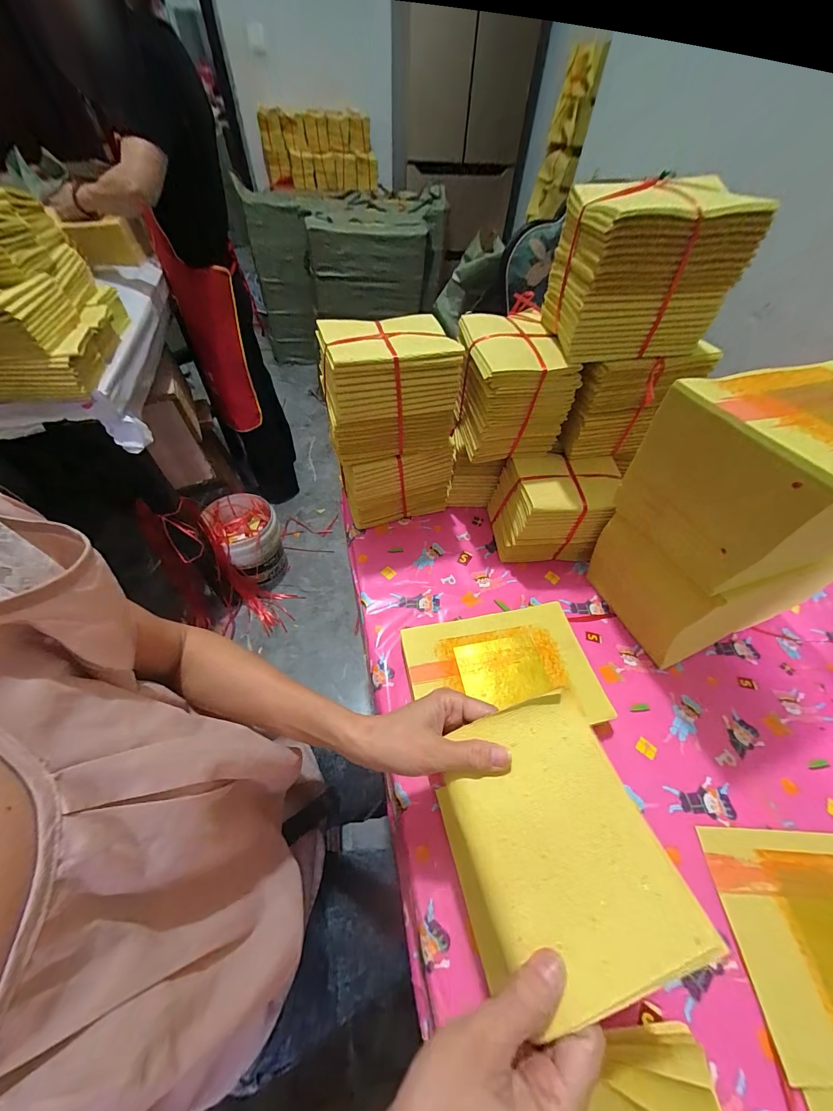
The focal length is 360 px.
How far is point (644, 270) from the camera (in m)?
0.352
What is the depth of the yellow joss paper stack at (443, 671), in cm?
46.5
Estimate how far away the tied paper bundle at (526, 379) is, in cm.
52.0
